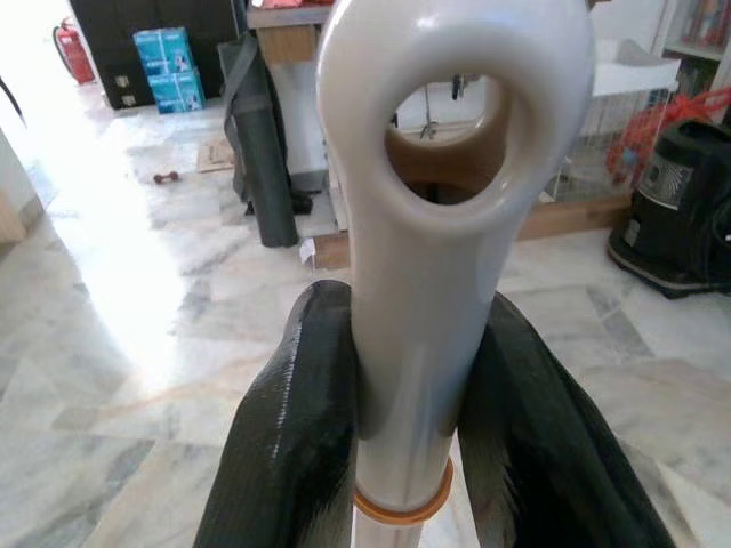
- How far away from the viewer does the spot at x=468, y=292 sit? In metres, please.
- The depth is 0.062 metres.
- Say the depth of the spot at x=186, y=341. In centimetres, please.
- About 119.9 centimetres from the camera.
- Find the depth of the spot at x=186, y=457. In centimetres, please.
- Roughly 92.6 centimetres from the viewpoint.
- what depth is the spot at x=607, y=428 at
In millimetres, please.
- 64 millimetres.
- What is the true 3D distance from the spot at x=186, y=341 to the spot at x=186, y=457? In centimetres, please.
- I get 35.0 centimetres.
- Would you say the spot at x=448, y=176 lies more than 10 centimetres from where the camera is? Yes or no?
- no
